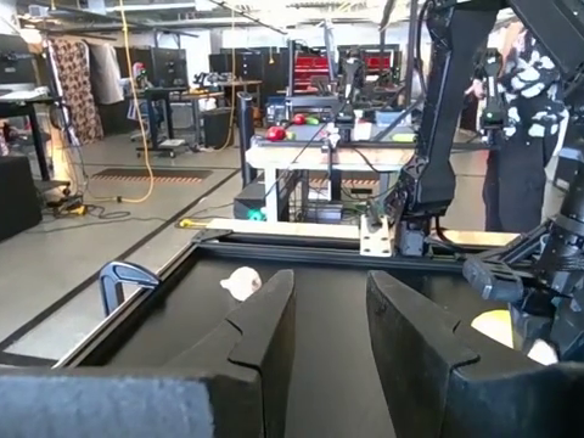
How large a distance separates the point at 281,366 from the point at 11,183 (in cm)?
378.2

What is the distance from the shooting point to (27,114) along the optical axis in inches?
141.39

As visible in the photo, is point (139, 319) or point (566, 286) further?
point (139, 319)

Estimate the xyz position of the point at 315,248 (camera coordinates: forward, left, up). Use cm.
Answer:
(66.9, -4.0, -5.1)

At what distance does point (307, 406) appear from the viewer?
0.365 meters

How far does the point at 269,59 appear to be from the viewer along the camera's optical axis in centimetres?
506.3

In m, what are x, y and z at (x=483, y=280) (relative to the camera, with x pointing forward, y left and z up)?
(0.345, -0.170, -0.055)

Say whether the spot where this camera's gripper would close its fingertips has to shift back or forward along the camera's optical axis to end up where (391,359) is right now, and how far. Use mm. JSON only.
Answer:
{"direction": "back", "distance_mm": 25}

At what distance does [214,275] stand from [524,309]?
42.4 centimetres

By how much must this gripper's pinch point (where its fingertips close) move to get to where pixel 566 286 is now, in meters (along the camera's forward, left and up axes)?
(0.221, -0.223, -0.038)

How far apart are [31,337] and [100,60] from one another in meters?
4.014

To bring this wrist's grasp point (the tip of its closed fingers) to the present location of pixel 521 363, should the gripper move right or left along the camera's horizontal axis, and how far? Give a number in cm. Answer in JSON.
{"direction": "right", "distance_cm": 2.3}

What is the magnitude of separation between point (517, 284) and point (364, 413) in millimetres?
179

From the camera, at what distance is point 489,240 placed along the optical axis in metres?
0.696

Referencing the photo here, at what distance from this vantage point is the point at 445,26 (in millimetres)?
476

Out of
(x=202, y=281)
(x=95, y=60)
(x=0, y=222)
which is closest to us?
(x=202, y=281)

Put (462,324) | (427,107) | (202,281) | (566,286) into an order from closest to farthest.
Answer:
(462,324) → (566,286) → (427,107) → (202,281)

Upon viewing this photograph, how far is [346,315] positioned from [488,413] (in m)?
0.464

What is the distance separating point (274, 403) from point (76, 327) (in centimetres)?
222.4

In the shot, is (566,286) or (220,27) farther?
(220,27)

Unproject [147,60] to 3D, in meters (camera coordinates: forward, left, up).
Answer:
(5.000, 1.820, 2.003)

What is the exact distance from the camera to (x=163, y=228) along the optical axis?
126.67 inches

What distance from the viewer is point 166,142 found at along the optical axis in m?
5.622

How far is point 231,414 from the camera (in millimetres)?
39

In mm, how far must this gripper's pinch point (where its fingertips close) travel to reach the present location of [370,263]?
534

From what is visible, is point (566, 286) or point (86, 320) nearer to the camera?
point (566, 286)

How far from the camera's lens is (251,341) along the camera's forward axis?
0.065 metres
